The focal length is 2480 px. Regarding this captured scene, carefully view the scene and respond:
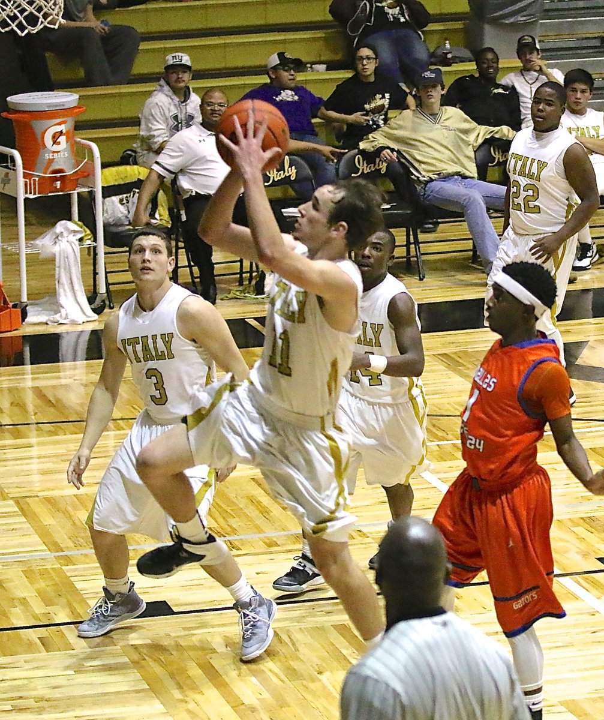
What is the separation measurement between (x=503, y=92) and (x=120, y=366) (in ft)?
44.1

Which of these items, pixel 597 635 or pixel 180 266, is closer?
pixel 597 635

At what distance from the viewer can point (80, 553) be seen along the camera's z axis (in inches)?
409

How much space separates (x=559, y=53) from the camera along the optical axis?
26.0 meters

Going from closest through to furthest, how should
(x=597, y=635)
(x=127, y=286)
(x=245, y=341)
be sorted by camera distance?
(x=597, y=635)
(x=245, y=341)
(x=127, y=286)

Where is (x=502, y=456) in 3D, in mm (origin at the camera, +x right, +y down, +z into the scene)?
(578, 277, 7137)

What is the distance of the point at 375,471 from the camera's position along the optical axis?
375 inches

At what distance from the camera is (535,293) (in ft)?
23.4

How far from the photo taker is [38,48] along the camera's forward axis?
23.2 m

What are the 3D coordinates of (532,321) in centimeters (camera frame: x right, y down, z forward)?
(67, -11, 724)

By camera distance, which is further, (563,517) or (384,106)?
(384,106)

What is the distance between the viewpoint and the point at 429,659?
406 centimetres

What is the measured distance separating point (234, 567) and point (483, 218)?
10.7 m

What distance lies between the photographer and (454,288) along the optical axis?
63.3 feet

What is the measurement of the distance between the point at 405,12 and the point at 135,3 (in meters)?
2.78

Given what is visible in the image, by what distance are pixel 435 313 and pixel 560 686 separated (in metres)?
9.83

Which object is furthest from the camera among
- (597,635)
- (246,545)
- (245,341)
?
(245,341)

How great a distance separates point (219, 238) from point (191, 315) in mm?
989

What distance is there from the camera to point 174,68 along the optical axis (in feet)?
64.9

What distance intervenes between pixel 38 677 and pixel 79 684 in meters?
0.17

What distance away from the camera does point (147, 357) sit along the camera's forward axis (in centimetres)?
884

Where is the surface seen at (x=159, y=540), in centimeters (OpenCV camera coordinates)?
(-51, 65, 897)

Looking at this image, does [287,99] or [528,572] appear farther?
[287,99]
